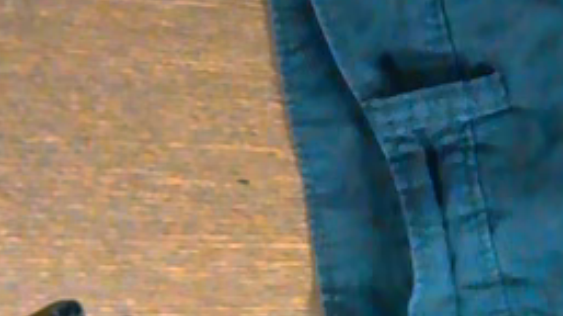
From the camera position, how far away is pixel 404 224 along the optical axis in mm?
228

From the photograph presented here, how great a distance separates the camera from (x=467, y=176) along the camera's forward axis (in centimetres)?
22.0

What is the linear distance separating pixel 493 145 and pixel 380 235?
0.047m

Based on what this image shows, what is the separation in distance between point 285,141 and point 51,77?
0.073 m

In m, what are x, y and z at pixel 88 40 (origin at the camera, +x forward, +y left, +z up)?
(0.234, 0.057, 0.037)

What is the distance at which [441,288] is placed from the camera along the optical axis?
0.219 m

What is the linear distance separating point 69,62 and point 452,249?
0.428ft

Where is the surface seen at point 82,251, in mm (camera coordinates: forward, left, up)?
(236, 57, -27)

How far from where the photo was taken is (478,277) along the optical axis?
8.62 inches

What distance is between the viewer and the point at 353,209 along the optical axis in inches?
9.09

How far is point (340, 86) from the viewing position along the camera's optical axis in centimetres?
23.1

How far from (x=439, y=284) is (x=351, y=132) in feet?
0.180

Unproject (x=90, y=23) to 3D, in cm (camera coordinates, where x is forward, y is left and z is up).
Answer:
(23.4, 5.7, 4.2)

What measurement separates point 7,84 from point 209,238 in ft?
0.248

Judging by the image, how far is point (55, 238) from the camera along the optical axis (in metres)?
0.236

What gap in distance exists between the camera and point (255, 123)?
23.3 centimetres

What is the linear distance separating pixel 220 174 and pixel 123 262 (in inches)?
1.50

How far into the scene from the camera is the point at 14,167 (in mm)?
236
